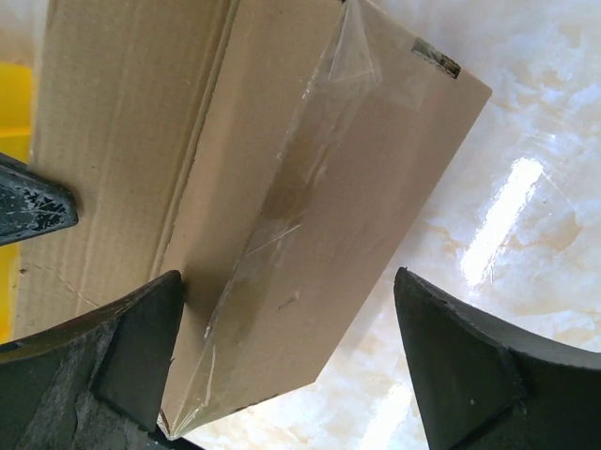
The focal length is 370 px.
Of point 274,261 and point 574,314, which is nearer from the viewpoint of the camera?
point 274,261

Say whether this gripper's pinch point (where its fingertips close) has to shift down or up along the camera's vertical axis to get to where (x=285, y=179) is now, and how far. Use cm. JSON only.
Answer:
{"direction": "up", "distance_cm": 3.5}

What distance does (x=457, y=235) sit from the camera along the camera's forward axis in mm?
198

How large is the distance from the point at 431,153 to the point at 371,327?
0.125 meters

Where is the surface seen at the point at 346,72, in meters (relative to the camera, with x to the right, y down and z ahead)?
(0.013, -0.042, 0.099)

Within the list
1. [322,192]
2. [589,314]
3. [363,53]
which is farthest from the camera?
[589,314]

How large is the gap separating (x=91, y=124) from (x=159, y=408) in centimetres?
9.8

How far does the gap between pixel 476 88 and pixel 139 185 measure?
5.42 inches

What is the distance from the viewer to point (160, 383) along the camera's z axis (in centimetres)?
12.1

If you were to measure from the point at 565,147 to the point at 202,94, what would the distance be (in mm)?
166

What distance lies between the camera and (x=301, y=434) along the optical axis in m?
0.275

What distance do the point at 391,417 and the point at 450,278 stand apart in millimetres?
110

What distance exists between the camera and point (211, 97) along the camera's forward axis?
137mm

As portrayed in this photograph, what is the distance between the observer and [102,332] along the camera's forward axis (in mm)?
87

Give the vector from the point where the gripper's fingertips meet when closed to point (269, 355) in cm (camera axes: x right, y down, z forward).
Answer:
(-0.9, 3.4, 0.7)

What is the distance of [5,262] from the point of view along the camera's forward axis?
0.253m

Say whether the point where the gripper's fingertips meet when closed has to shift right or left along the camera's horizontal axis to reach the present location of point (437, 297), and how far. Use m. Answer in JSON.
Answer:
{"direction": "right", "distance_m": 0.045}

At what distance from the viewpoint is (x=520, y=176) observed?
18.1 cm

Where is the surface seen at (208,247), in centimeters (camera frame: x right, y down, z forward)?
(-3.3, 0.7, 13.3)

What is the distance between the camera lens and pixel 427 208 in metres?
0.199

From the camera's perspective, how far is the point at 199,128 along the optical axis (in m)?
0.142

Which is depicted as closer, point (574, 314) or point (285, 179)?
point (285, 179)

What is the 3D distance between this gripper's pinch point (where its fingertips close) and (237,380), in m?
0.048

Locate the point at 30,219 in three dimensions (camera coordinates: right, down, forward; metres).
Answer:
(-0.090, -0.003, 0.121)

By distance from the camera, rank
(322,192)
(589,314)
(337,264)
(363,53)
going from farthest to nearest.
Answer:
(589,314) > (337,264) > (322,192) > (363,53)

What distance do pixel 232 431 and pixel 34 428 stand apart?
266 millimetres

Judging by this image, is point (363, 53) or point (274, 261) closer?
point (363, 53)
